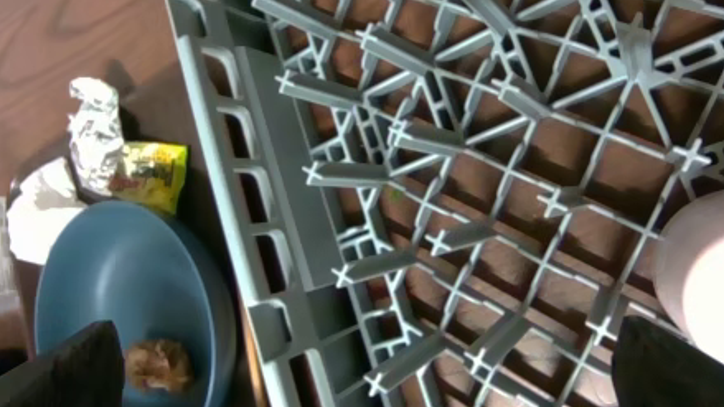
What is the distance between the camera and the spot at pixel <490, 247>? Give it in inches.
roughly 12.4 inches
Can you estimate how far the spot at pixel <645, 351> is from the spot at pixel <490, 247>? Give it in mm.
roughly 236 millimetres
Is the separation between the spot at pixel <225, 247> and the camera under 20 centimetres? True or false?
false
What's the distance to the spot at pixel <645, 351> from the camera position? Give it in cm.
roughly 8.2 centimetres
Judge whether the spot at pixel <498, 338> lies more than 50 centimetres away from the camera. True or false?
false
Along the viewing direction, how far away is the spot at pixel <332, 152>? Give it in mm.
roughly 358 millimetres
